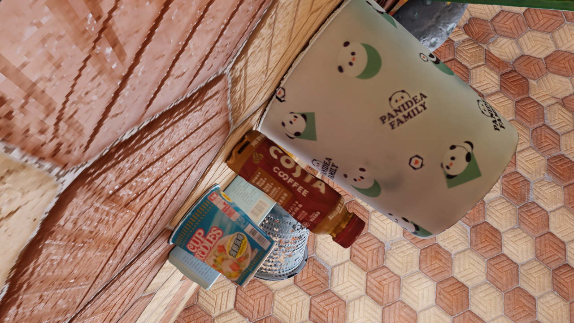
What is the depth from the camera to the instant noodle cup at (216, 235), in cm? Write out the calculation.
Edges: (186, 212), (258, 269)
Actual size across the view ≈ 11.7 cm
Apparent size = √((258 - 186)² + (269 - 212)²) = 92 px
Focal length ≈ 410 px
Depth = focal length · actual size / apparent size = 410 · 11.7 / 92 = 52.1 cm
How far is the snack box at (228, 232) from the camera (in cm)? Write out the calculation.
Edges: (259, 189), (191, 279)
Actual size across the view ≈ 17.3 cm
Apparent size = √((259 - 191)² + (279 - 189)²) = 113 px
Depth = focal length · actual size / apparent size = 410 · 17.3 / 113 = 62.8 cm
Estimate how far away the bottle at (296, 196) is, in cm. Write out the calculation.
Edges: (236, 143), (357, 237)
Actual size across the view ≈ 18.2 cm
Apparent size = √((357 - 236)² + (237 - 143)²) = 153 px
Depth = focal length · actual size / apparent size = 410 · 18.2 / 153 = 48.8 cm
